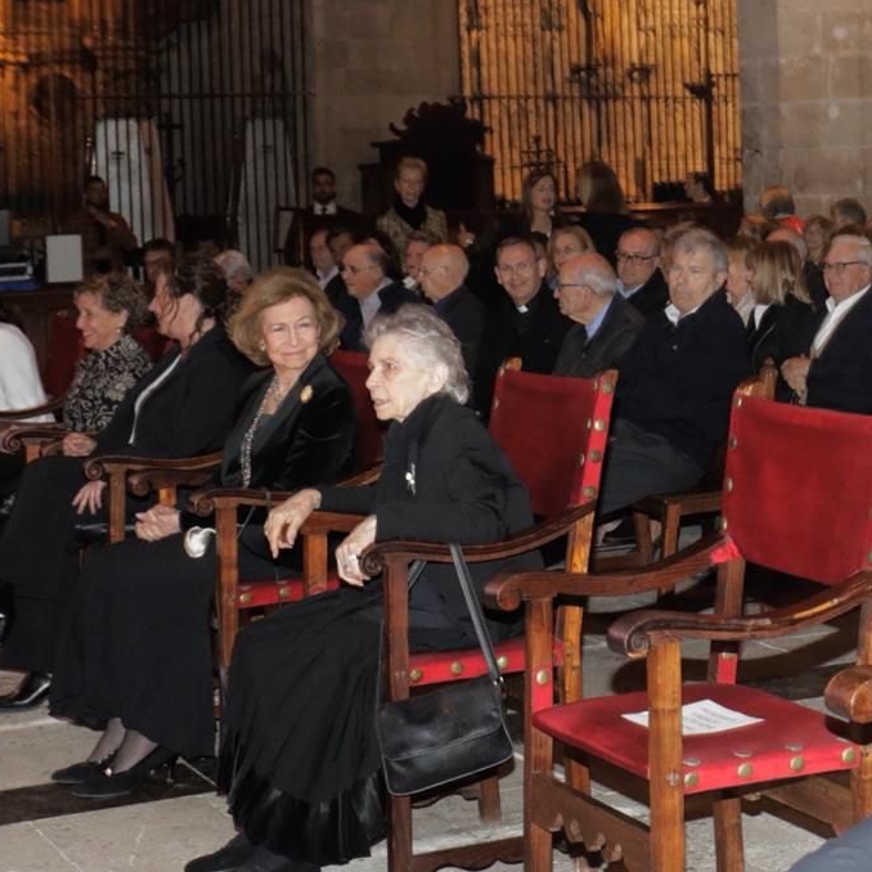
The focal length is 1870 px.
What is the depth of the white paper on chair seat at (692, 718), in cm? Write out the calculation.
Opposite edges: (622, 716), (762, 719)
Physical size ≈ 22.9 cm
Size in the image = √((762 - 622)² + (719 - 716)²) = 140 px
Distance = focal length · physical size / size in the image = 1870 · 22.9 / 140 = 305.9 cm
